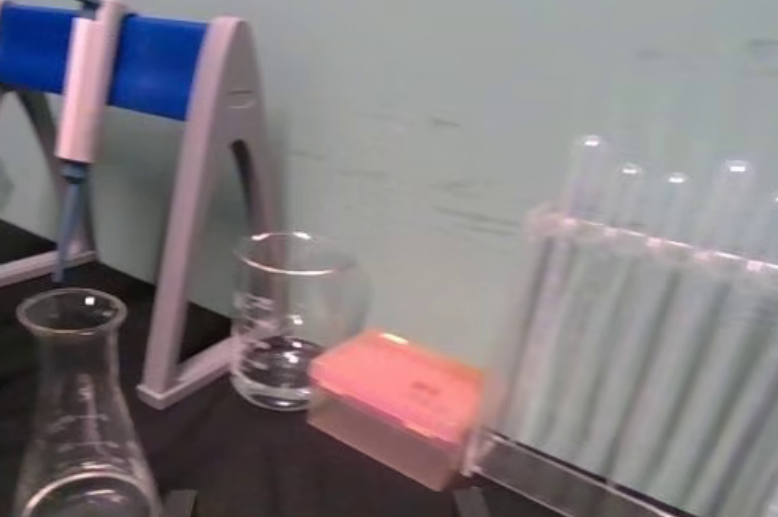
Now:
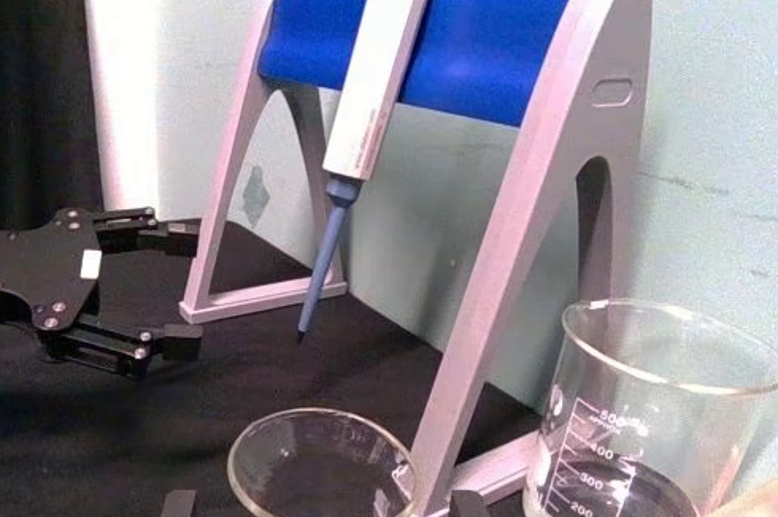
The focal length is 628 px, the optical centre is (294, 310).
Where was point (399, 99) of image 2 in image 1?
[108, 102]
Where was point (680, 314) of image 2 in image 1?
[309, 237]
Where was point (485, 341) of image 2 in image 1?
[183, 264]
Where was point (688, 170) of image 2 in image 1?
[304, 145]
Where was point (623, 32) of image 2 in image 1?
[238, 62]
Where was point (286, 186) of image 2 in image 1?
[28, 174]
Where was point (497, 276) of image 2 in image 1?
[185, 220]
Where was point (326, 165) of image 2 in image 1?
[58, 153]
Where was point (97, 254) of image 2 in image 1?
out of view
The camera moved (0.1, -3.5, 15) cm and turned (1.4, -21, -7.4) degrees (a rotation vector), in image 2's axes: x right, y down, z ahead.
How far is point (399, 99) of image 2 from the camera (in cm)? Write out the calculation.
In image 1: (108, 102)
Lens distortion: small
Without the rotation = (108, 102) rotated by (-1.4, 21, 7.4) degrees = (369, 118)
Disparity in x = 369 - 399 = -30 px
Pixels from centre = 369 - 294 = 75 px
Depth = (focal length * move right - pixels from centre * move ahead) / disparity = (628 * 0.1 - 75 * 15) / (-30) = (62.8 - 1125) / (-30) = -1062.2 / (-30) = 35.4 cm
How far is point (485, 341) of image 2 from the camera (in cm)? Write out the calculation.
In image 1: (183, 264)
Lens distortion: small
Without the rotation = (183, 264) rotated by (-1.4, 21, 7.4) degrees = (421, 280)
Disparity in x = 421 - 485 = -64 px
Pixels from centre = 421 - 294 = 127 px
Depth = (focal length * move right - pixels from centre * move ahead) / disparity = (628 * 0.1 - 127 * 15) / (-64) = (62.8 - 1905) / (-64) = -1842.2 / (-64) = 28.8 cm
